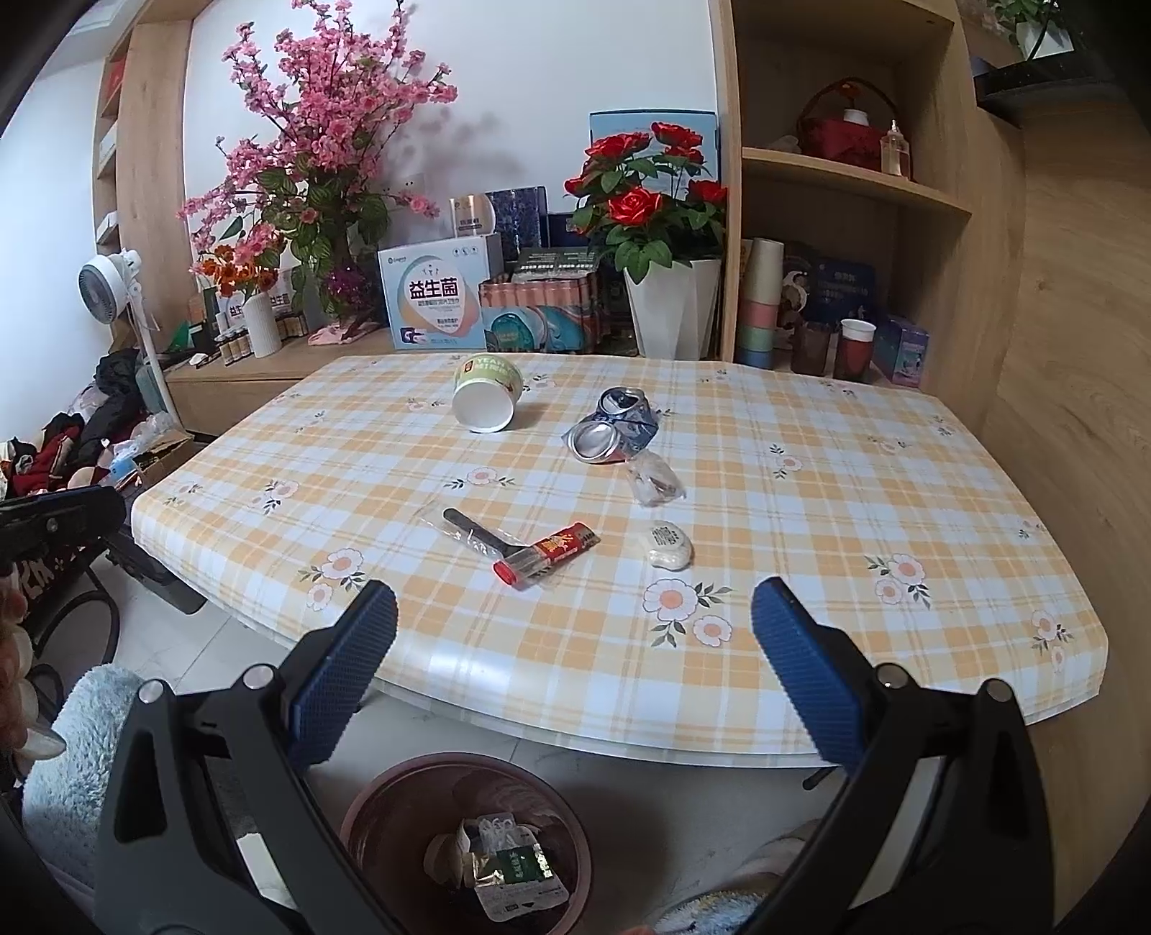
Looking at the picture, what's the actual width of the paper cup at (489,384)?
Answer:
7.2 cm.
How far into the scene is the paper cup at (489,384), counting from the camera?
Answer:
47.3 cm.
